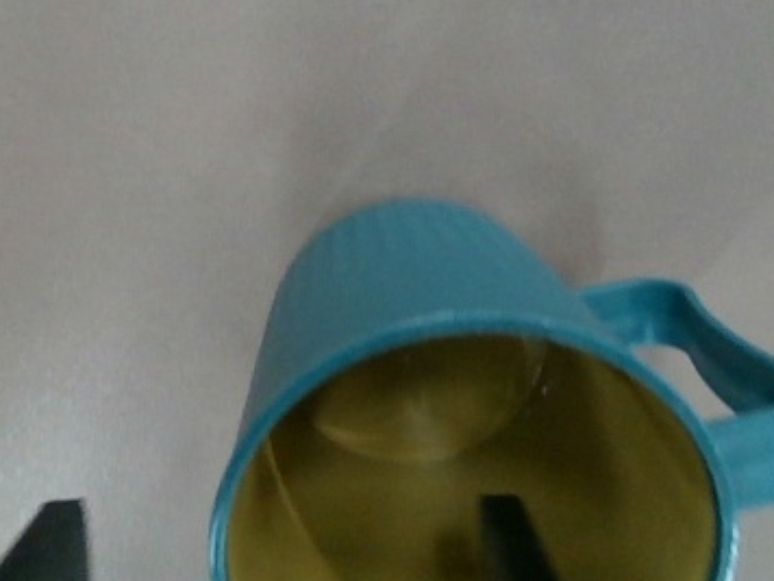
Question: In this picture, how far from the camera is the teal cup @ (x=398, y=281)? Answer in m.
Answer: 0.151 m.

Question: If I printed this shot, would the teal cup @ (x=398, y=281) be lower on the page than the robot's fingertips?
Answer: No.

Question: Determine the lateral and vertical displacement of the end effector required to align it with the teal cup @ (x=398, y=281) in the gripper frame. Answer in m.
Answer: Right by 0.022 m, up by 0.050 m.

